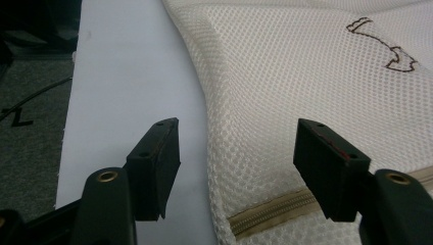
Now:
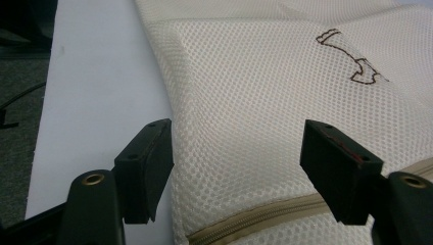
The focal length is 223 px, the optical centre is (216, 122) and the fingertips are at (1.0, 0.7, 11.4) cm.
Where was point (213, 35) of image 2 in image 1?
[243, 20]
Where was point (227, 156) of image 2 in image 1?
[262, 145]
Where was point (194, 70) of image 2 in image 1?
[226, 54]
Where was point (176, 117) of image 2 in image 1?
[210, 106]
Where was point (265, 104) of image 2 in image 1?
[297, 90]
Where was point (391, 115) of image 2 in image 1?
out of view
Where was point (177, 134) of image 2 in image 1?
[211, 123]
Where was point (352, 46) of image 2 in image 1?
[386, 34]
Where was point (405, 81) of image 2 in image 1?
out of view
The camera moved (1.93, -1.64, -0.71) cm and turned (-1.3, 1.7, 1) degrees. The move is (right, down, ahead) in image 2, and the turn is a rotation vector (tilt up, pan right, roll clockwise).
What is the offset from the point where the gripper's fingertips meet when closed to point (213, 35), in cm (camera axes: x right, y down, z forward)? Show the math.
Match in image 1: (243, 20)
Lens distortion: small
With the camera's turn undone = (243, 20) rotated by (1.3, -1.7, -1) degrees = (235, 14)
Shift in x = 235 − 213 = 22 px
Pixels from centre = 235 − 216 = 19 px
Depth = (focal length × move right − pixels from centre × move ahead) ÷ shift = (223 × 1.93 − 19 × (-0.71)) ÷ 22 = (430.39 − (-13.49)) ÷ 22 = 443.88 ÷ 22 = 20.2 cm
Right of the camera = (x − centre x) × depth ÷ focal length = (213 − 216) × 20.2 ÷ 223 = -0.3 cm
Down from the camera = (y − centre y) × depth ÷ focal length = (35 − 122) × 20.2 ÷ 223 = -7.9 cm
From the fingertips = (right, down, depth) − fingertips = (-0.3, -7.9, 20.2) − (1.0, 0.7, 11.4) = (-1.3, -8.6, 8.8) cm
Would closing now pinch that exact spot? no
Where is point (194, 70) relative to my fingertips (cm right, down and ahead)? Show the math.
Match in image 1: (226, 54)
Lens distortion: small
With the camera's turn undone = (226, 54) rotated by (1.3, -1.7, -1) degrees = (218, 48)
Shift in x = 218 − 194 = 24 px
Pixels from centre = 218 − 216 = 2 px
Depth = (focal length × move right − pixels from centre × move ahead) ÷ shift = (223 × 1.93 − 2 × (-0.71)) ÷ 24 = (430.39 − (-1.42)) ÷ 24 = 431.81 ÷ 24 = 18.0 cm
Right of the camera = (x − centre x) × depth ÷ focal length = (194 − 216) × 18.0 ÷ 223 = -1.8 cm
Down from the camera = (y − centre y) × depth ÷ focal length = (70 − 122) × 18.0 ÷ 223 = -4.2 cm
From the fingertips = (right, down, depth) − fingertips = (-1.8, -4.2, 18.0) − (1.0, 0.7, 11.4) = (-2.8, -4.9, 6.6) cm
Would closing now pinch that exact spot? no
